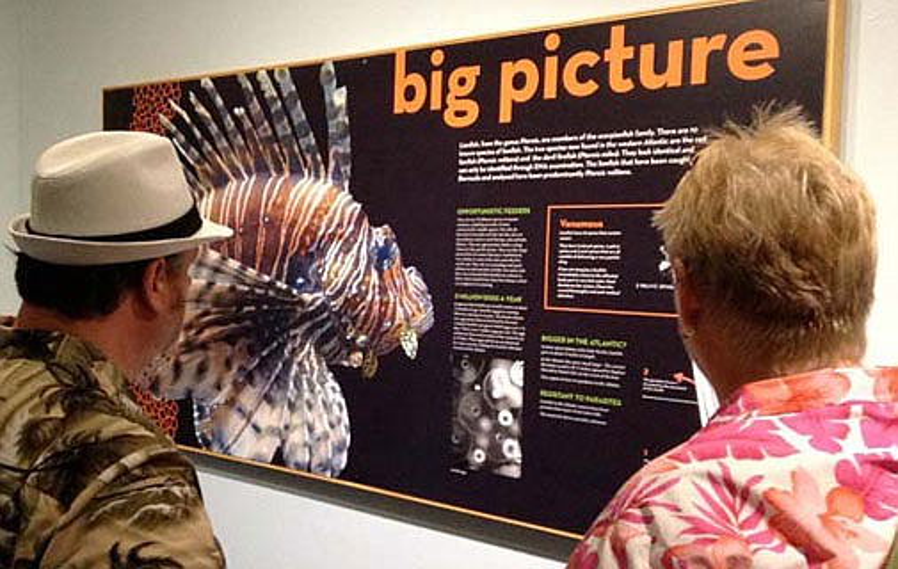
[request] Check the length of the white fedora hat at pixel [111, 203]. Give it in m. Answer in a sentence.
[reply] Measured along its longest side, the white fedora hat at pixel [111, 203] is about 0.29 meters.
